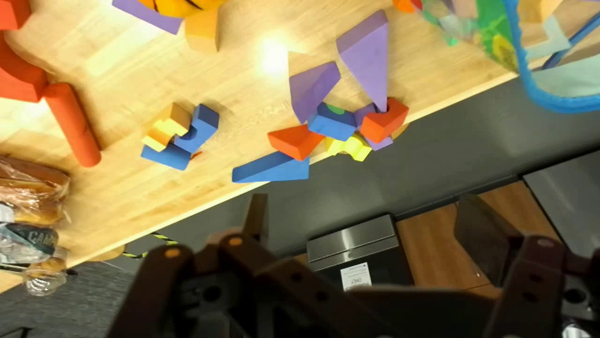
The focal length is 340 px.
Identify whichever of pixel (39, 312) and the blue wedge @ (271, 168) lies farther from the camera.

Pixel (39, 312) is deeper.

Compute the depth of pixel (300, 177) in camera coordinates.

Roughly 2.2 feet.

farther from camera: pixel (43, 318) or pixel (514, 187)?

Pixel (43, 318).

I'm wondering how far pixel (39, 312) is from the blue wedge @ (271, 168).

approx 13.7 feet

